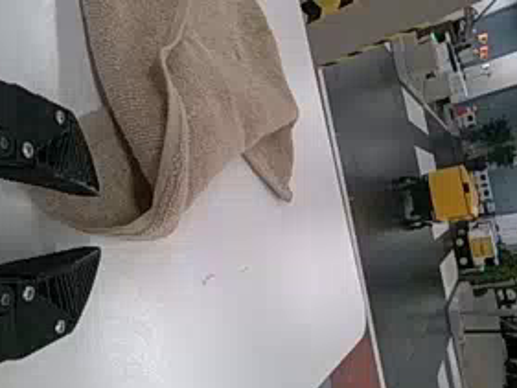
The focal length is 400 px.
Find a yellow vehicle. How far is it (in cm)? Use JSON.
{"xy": [440, 194], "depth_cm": 431.1}
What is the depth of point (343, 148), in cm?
330.6
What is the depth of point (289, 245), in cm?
40.8
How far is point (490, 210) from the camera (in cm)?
1312.5
